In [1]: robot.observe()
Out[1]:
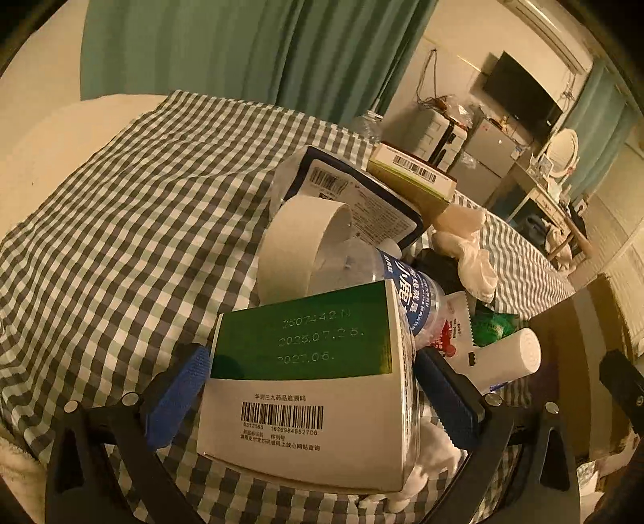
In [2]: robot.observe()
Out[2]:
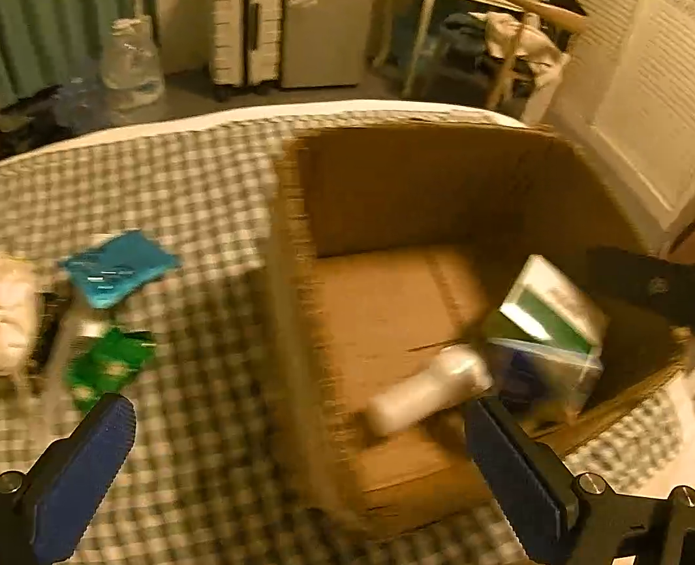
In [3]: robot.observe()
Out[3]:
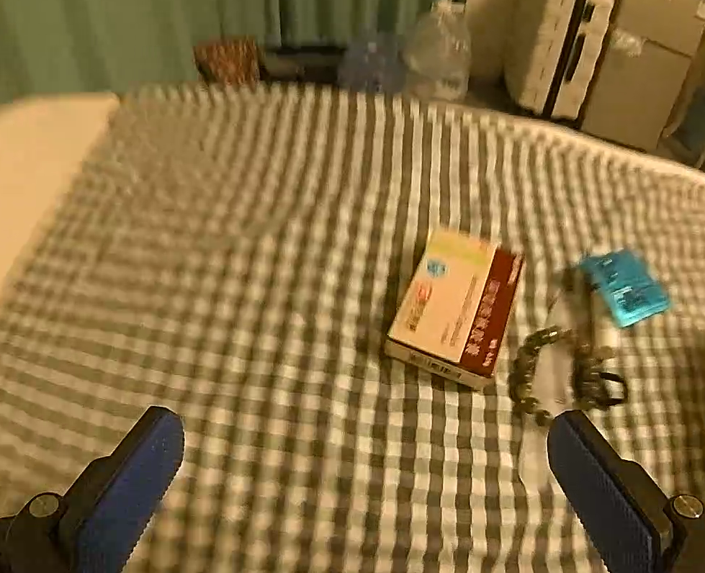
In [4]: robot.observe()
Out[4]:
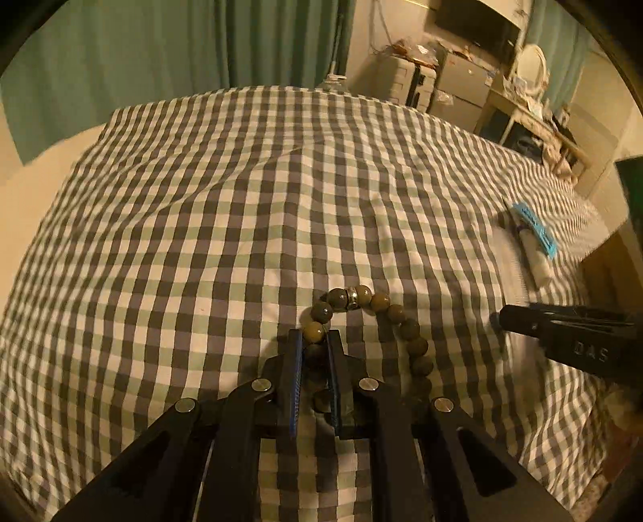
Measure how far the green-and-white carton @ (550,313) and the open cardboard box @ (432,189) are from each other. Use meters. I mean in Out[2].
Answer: The Euclidean distance from the green-and-white carton @ (550,313) to the open cardboard box @ (432,189) measures 0.137 meters.
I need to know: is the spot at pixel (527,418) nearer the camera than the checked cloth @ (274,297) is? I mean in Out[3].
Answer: Yes.
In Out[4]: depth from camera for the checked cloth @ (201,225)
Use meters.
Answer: From where the picture was taken, the checked cloth @ (201,225) is about 0.150 meters away.
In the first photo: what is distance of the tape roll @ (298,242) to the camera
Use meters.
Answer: From the lens, the tape roll @ (298,242) is about 0.128 meters away.
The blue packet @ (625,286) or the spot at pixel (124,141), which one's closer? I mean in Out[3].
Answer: Between the spot at pixel (124,141) and the blue packet @ (625,286), the lens is nearest to the blue packet @ (625,286).
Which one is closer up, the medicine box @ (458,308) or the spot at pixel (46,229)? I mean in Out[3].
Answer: In the comparison between the medicine box @ (458,308) and the spot at pixel (46,229), the closer to the camera is the medicine box @ (458,308).
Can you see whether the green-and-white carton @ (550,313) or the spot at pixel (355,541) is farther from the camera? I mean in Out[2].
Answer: Looking at the green-and-white carton @ (550,313) and the spot at pixel (355,541), the one further back is the green-and-white carton @ (550,313).
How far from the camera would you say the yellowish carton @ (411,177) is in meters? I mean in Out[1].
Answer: The picture puts the yellowish carton @ (411,177) at a depth of 0.169 meters.
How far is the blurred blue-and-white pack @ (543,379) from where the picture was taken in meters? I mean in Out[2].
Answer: The depth of the blurred blue-and-white pack @ (543,379) is 0.271 meters.
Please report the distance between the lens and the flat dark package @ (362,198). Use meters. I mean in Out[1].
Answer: The z-distance from the camera to the flat dark package @ (362,198) is 0.193 meters.
